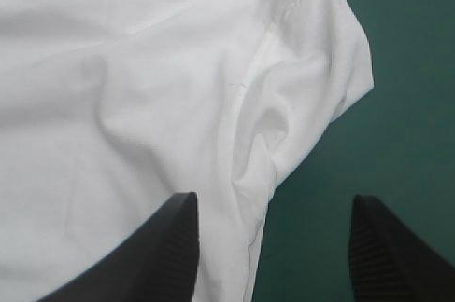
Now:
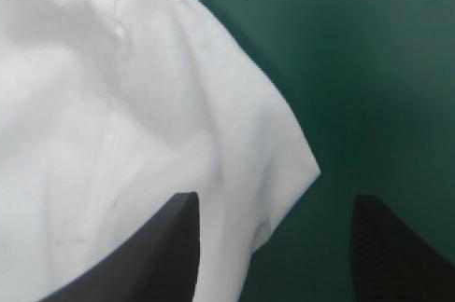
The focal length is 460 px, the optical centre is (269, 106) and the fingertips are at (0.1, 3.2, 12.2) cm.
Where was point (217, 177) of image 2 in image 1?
[321, 74]
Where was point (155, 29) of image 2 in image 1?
out of view
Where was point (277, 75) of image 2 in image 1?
[365, 29]
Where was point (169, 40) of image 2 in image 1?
out of view
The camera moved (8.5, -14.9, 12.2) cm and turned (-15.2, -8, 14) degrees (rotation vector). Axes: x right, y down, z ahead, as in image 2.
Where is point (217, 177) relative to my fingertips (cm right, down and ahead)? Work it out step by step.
In image 1: (321, 74)
Lens distortion: small
With the camera's turn undone = (321, 74) rotated by (15.2, 8, -14) degrees = (366, -77)
Shift in y = -77 - 177 = -254 px
Pixels from centre = -77 - 106 = -183 px
Depth = (focal length · move down - pixels from centre · move ahead) / shift = (460 · (-14.9) - (-183) · 12.2) / (-254) = (-6854 - (-2232.6)) / (-254) = -4621.4 / (-254) = 18.2 cm
Right of the camera = (x - centre x) · depth / focal length = (217 - 269) · 18.2 / 460 = -2.1 cm
Down from the camera = (y - centre y) · depth / focal length = (177 - 106) · 18.2 / 460 = 2.8 cm
Offset = (right, down, depth) - fingertips = (-2.1, 2.8, 18.2) - (0.1, 3.2, 12.2) = (-2.2, -0.4, 6.0) cm
Between the fingers? no
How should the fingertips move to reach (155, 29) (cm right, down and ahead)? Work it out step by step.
In image 1: out of view, so can't triangulate
Estimated depth ≈ 17.3 cm
Right of the camera = (x - centre x) · depth / focal length = (155 - 269) · 17.3 / 460 = -4.3 cm
Down from the camera = (y - centre y) · depth / focal length = (29 - 106) · 17.3 / 460 = -2.9 cm
Offset = (right, down, depth) - fingertips = (-4.3, -2.9, 17.3) - (0.1, 3.2, 12.2) = (-4.4, -6.1, 5.1) cm
Between the fingers? no
